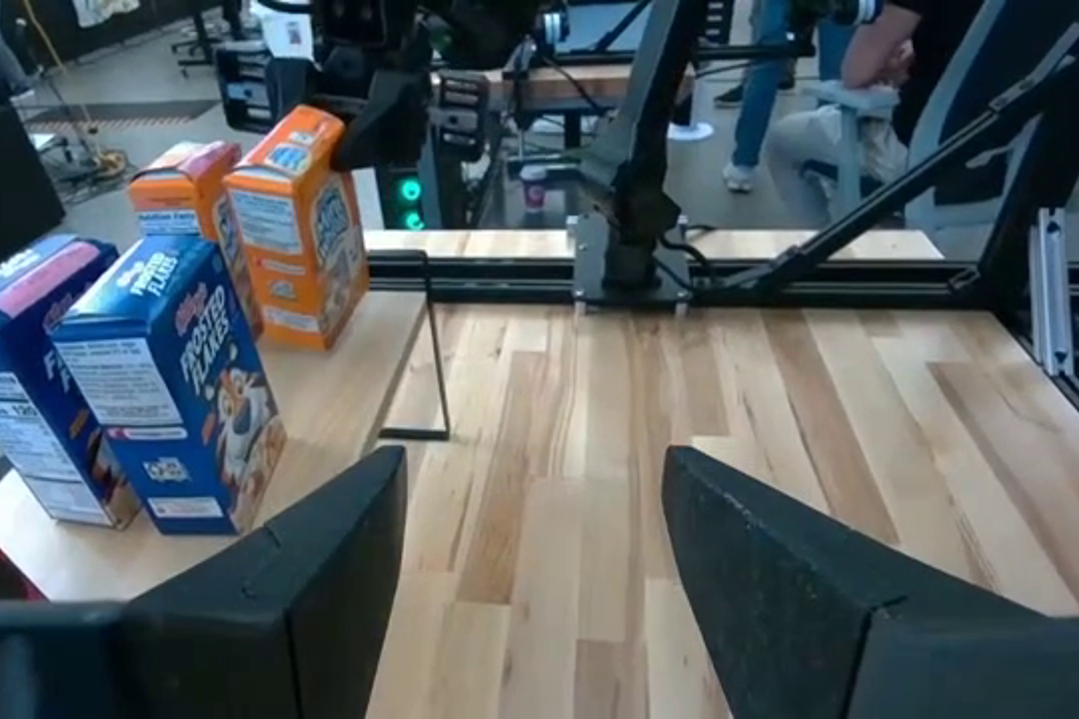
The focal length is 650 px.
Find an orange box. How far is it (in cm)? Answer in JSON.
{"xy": [176, 186], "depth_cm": 36.1}
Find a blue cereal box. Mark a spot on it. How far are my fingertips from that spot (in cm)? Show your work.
Where the fingertips would meet: at (545, 478), depth ≈ 11.0 cm
Blue cereal box: at (154, 346), depth ≈ 24.3 cm
Forward = object depth - fingertip depth = 24.3 - 11.0 = 13.3 cm
Right of the fingertips ≈ -13.5 cm
Down from the fingertips ≈ -2.6 cm
Total distance = √(forward² + right² + down²) = √(13.3² + (-13.5)² + (-2.6)²) = 19.1 cm
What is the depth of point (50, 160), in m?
3.885
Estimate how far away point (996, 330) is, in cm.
63.3
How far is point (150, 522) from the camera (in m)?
0.318
